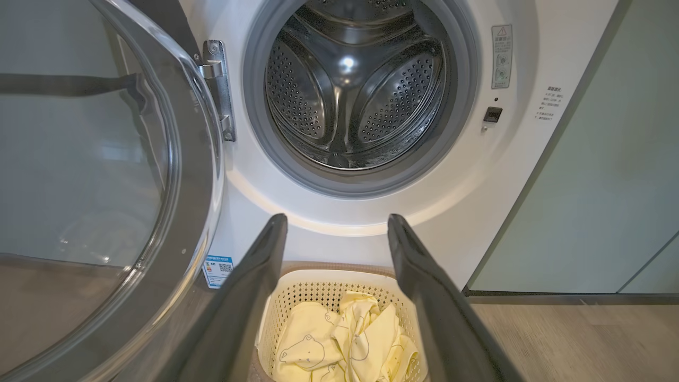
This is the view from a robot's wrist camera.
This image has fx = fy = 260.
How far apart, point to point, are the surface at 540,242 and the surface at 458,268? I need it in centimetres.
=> 17 cm.
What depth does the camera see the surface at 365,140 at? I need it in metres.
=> 0.41 m.
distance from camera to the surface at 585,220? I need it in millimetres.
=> 469 mm.
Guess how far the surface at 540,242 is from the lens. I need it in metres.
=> 0.50 m.
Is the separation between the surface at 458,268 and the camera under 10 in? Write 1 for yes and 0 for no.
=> 0
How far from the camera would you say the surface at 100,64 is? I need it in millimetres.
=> 331 mm.
